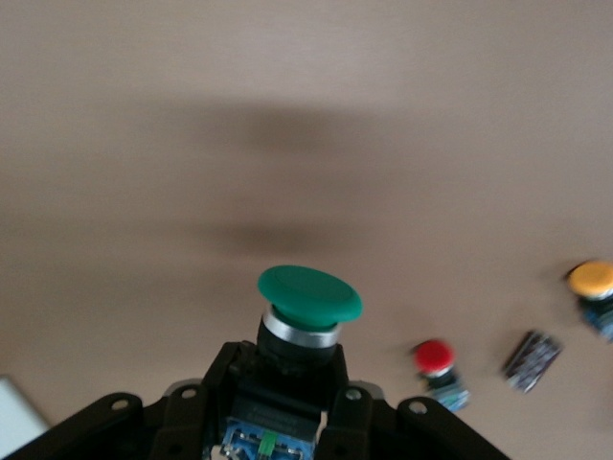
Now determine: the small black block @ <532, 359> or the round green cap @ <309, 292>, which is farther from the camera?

the small black block

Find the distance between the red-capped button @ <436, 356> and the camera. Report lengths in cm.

38.0 cm

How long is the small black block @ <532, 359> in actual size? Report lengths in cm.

6.6 cm

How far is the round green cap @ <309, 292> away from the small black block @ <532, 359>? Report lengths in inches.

14.1 in

